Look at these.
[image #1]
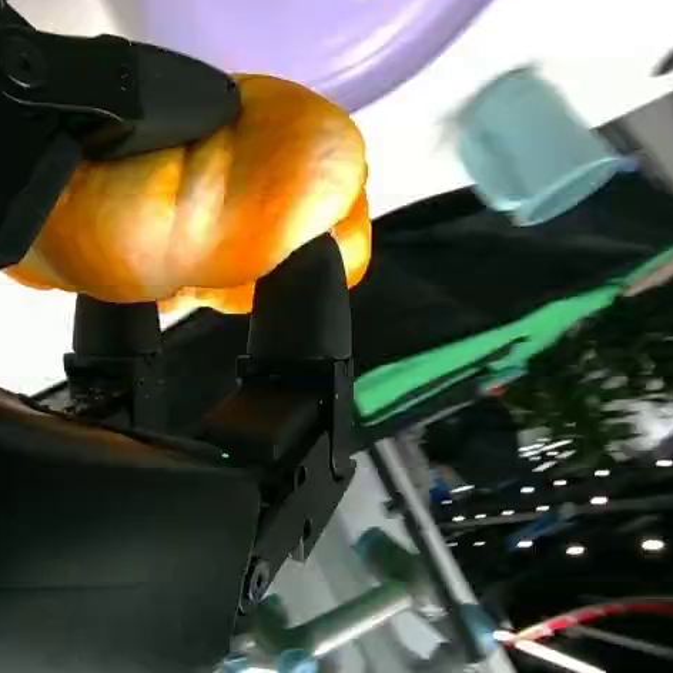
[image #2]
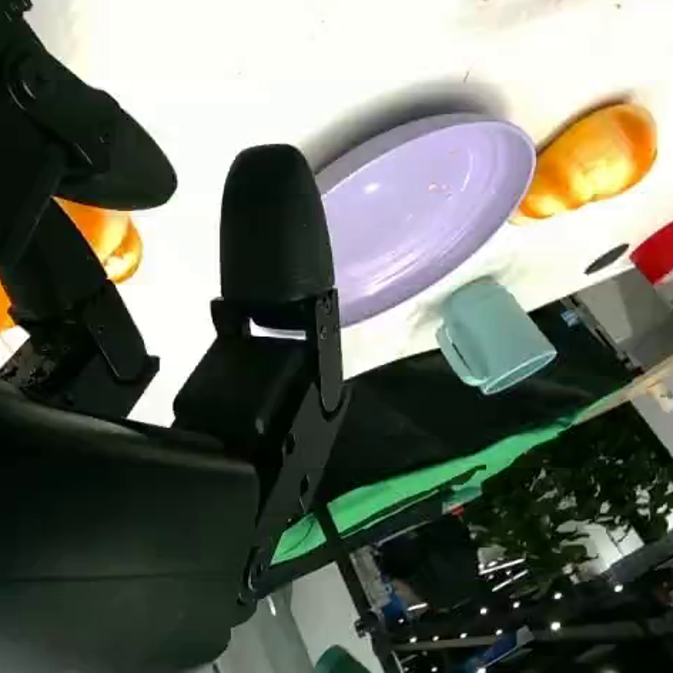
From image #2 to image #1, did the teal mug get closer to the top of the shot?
yes
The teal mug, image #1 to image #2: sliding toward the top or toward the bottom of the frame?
toward the bottom
